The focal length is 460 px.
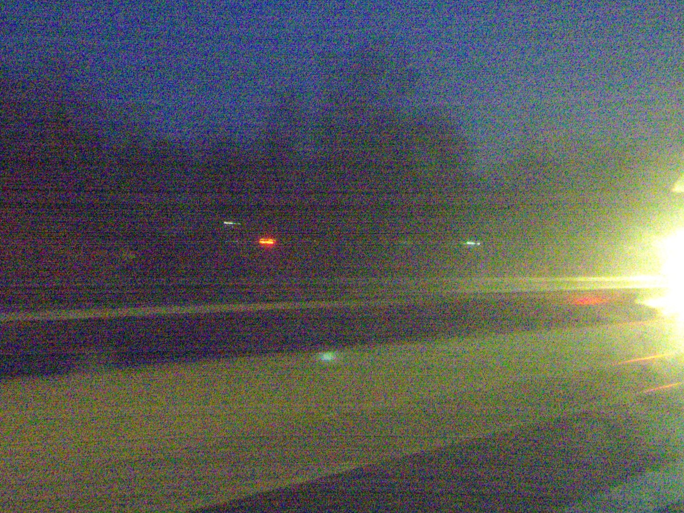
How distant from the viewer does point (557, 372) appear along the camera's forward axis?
15.5 ft

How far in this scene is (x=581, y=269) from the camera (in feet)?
144

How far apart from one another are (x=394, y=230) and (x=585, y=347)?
3293cm

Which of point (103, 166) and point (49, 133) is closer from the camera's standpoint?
point (49, 133)

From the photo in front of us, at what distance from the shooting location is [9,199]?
26905 mm

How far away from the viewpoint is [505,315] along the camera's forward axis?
709 centimetres

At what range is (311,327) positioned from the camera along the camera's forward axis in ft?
17.5

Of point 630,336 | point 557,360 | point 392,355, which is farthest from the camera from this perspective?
point 630,336

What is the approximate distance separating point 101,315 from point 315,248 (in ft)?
104

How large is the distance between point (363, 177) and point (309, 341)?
33641mm

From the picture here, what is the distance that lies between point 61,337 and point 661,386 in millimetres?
6371

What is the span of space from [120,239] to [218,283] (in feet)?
30.3

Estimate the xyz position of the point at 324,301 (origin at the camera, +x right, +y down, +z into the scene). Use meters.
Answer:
(-0.21, 0.51, 5.45)

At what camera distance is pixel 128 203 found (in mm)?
29096

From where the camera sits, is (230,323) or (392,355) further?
(230,323)

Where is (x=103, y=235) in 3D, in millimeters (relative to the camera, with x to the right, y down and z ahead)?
(-15470, -1316, 29870)

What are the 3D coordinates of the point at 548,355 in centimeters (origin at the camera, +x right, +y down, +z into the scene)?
(207, 95, 469)

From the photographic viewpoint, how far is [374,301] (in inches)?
228

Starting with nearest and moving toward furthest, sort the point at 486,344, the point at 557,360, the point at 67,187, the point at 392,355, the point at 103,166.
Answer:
the point at 392,355 → the point at 486,344 → the point at 557,360 → the point at 67,187 → the point at 103,166

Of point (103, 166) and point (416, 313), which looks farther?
point (103, 166)

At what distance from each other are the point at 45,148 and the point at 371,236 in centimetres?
2403

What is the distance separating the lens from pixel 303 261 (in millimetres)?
30375

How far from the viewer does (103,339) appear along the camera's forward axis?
4.16 meters
